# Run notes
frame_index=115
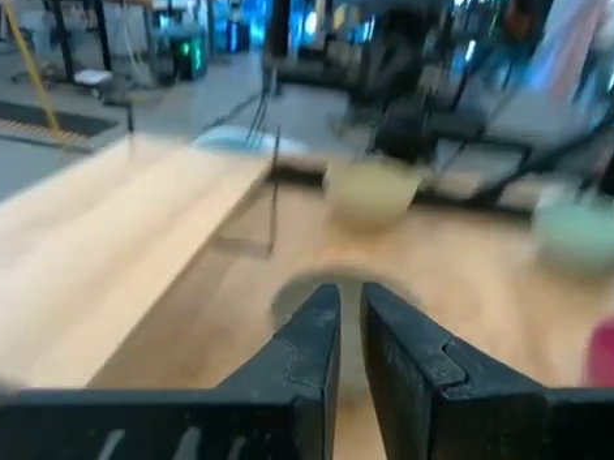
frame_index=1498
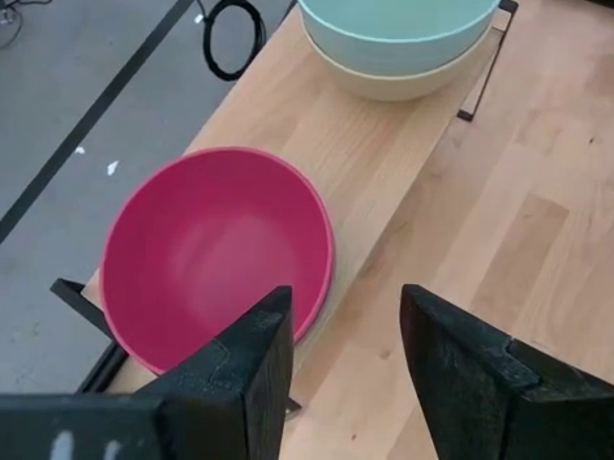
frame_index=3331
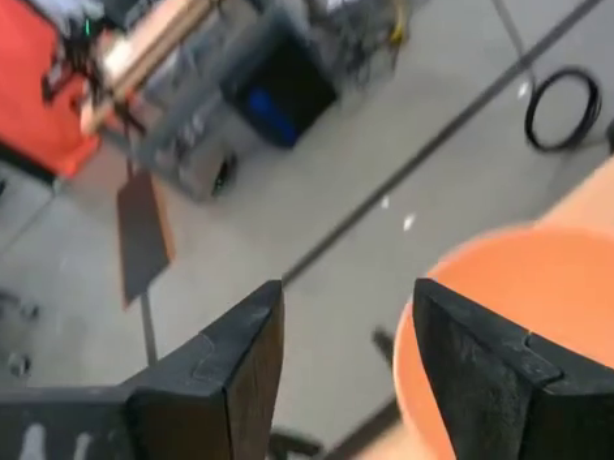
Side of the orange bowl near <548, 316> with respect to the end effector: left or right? The orange bowl near <548, 316> is positioned to the gripper's right.
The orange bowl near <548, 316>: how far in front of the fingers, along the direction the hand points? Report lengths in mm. The approach depth from the fingertips to the orange bowl near <548, 316> is about 107 mm.
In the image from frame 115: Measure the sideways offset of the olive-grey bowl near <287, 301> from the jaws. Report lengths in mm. The left-right offset of the olive-grey bowl near <287, 301> with respect to the end effector is 41 mm left.
